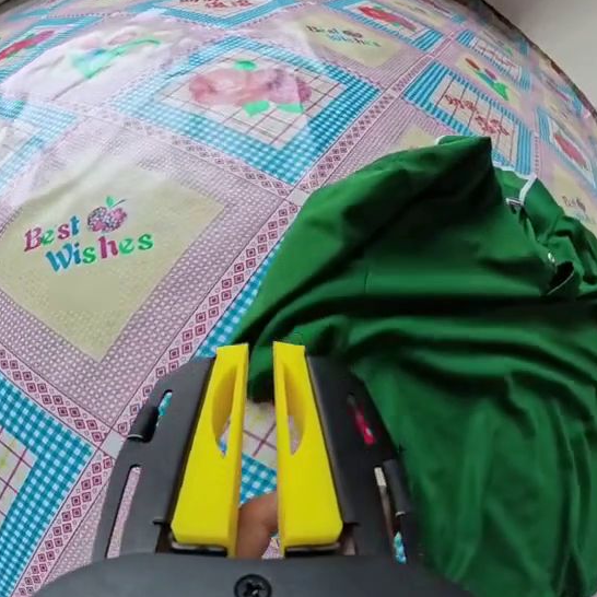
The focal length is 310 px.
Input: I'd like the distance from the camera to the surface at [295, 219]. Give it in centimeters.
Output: 27.0
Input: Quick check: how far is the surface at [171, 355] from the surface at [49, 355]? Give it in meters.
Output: 0.106
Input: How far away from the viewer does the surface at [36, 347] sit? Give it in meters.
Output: 0.191
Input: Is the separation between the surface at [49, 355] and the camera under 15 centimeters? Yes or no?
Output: no
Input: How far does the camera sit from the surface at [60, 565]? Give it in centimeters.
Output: 13.3
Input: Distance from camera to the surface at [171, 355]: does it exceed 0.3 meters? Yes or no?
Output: no
